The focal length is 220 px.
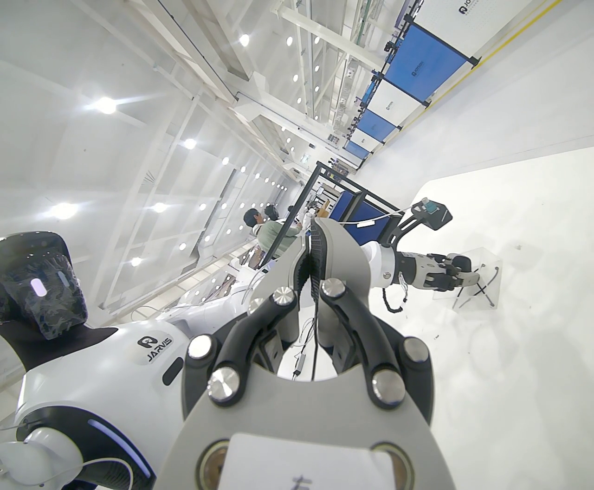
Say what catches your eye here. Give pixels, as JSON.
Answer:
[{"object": "zip tie", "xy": [317, 334]}]

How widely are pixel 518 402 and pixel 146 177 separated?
464.2cm

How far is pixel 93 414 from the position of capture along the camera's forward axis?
0.296m

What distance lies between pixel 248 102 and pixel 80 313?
16.349 feet

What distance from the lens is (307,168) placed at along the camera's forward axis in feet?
20.245

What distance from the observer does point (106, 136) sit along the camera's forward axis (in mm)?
2707

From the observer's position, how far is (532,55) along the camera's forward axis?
1.685m

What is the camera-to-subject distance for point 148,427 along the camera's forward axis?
1.099 ft

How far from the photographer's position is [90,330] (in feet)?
1.407

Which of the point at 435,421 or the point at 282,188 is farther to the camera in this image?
the point at 282,188

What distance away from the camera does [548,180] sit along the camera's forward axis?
34.2 cm

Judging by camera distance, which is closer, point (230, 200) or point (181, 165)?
point (181, 165)

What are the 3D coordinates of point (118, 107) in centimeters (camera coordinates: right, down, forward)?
(-243.1, -163.7, 265.2)

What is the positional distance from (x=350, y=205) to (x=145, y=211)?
152.68 inches

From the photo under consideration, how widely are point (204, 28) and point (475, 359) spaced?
15.121 feet

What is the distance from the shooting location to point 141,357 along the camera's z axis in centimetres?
39.3

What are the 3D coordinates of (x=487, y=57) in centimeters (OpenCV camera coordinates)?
(229.8, -222.2, 259.5)
